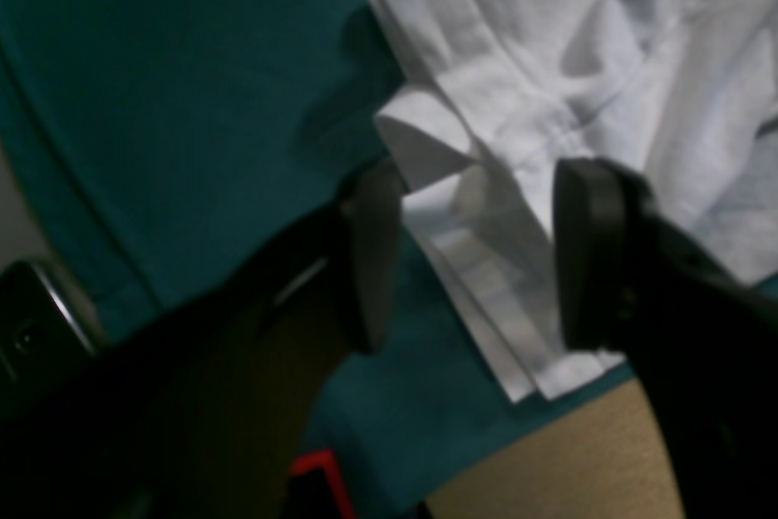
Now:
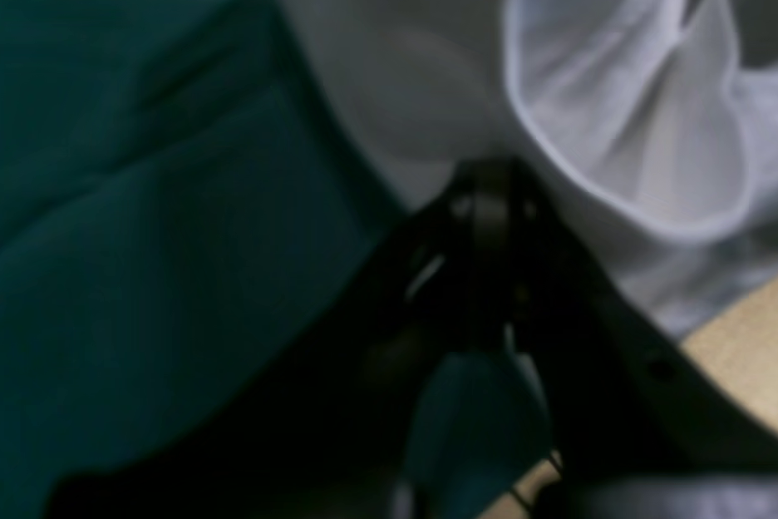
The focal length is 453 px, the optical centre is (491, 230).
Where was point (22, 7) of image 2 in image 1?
out of view
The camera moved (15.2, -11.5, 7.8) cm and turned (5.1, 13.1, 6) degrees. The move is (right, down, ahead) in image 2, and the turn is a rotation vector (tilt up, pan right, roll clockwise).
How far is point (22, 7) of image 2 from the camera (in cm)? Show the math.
In image 1: out of view, so can't triangulate
Depth by eye ≈ 13.8 cm
